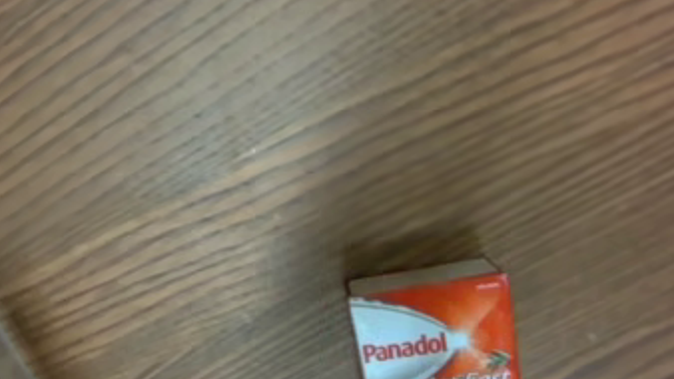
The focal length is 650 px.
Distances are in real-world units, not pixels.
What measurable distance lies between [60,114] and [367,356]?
0.19 metres

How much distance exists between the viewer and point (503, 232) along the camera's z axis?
326 millimetres

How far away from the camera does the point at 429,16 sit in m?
0.32

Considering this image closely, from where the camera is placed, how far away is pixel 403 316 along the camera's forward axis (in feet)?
0.97

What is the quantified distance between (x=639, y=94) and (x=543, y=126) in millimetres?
45

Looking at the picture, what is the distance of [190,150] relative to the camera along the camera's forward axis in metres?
0.32

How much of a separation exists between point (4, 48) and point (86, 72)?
0.143ft

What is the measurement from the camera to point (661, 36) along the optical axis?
321mm

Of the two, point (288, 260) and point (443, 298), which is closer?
point (443, 298)

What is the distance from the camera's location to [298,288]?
32.4 centimetres

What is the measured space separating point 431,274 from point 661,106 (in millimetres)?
132

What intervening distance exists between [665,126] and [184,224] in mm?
233

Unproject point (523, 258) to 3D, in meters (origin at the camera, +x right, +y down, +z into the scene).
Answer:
(0.089, 0.034, 0.328)

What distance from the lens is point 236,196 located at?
0.32 meters

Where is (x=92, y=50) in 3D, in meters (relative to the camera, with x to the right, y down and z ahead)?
(-0.121, -0.069, 0.309)

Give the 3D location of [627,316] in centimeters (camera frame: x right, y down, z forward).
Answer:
(13.9, 6.2, 33.2)

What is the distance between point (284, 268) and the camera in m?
0.32

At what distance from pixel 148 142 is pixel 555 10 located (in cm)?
20.3

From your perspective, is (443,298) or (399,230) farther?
(399,230)

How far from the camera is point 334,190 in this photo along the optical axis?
320 millimetres

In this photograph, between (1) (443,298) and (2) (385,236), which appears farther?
(2) (385,236)
